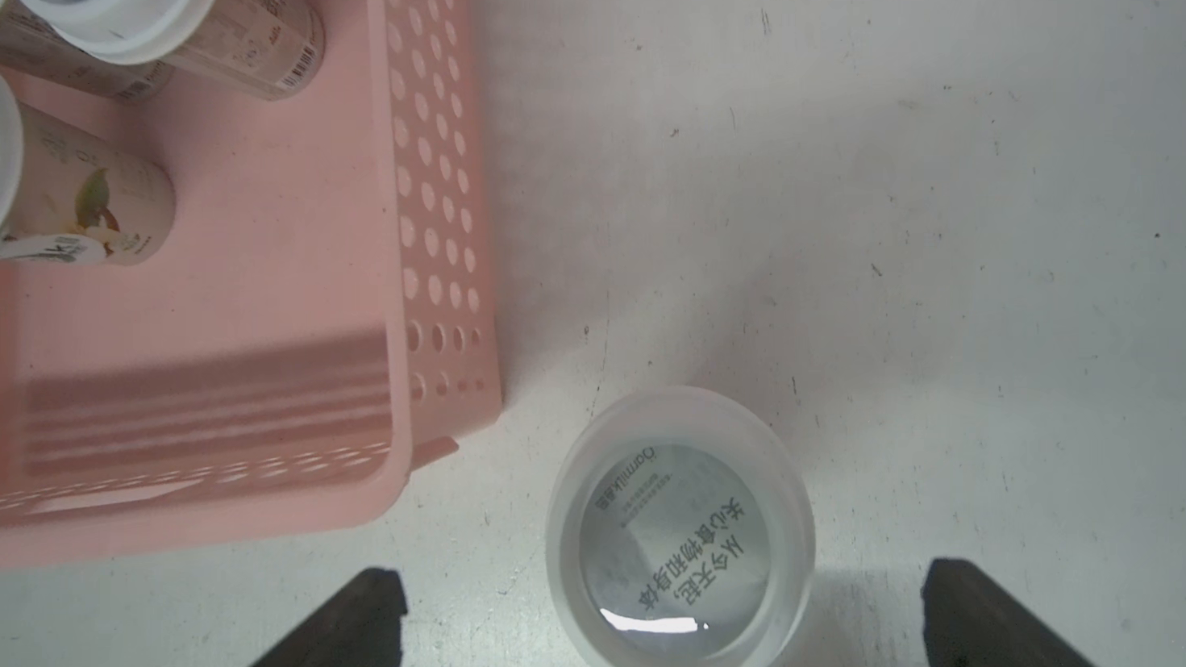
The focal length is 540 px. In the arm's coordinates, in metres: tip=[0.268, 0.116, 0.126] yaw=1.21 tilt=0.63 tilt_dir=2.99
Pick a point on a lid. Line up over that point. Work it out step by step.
Lid: pixel (682, 519)
Spot straight below the gripper: (669, 519)
Error right in the picture ≈ 0.003 m
Error up in the picture ≈ 0.000 m
Picture right, in the arm's axes = (cos(yaw), sin(yaw)) = (cos(1.21), sin(1.21)) = (0.353, 0.936)
Picture up, in the arm's axes = (-sin(yaw), cos(yaw)) = (-0.936, 0.353)
Move = error right × picture right + error up × picture up = 0.003 × (0.353, 0.936) + 0.000 × (-0.936, 0.353) = (0.001, 0.003) m
Goal = tip + move = (0.268, 0.116) + (0.001, 0.003) = (0.269, 0.119) m
Length of the move = √(0.001² + 0.003²) = 0.003 m
Lined up before the move (within 0.02 m)? 0.003 < 0.02, so yes
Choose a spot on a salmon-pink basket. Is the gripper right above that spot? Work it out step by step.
Salmon-pink basket: pixel (226, 391)
Spot straight below the gripper: (669, 519)
Error right in the picture ≈ -0.199 m
Error up in the picture ≈ 0.022 m
Picture right, in the arm's axes = (cos(yaw), sin(yaw)) = (cos(1.21), sin(1.21)) = (0.353, 0.936)
Picture up, in the arm's axes = (-sin(yaw), cos(yaw)) = (-0.936, 0.353)
Move = error right × picture right + error up × picture up = -0.199 × (0.353, 0.936) + 0.022 × (-0.936, 0.353) = (-0.091, -0.178) m
Goal = tip + move = (0.268, 0.116) + (-0.091, -0.178) = (0.177, -0.062) m
Length of the move = √((-0.091)² + (-0.178)²) = 0.200 m
Lined up (within 0.02 m)? 0.200 ≥ 0.02, so no
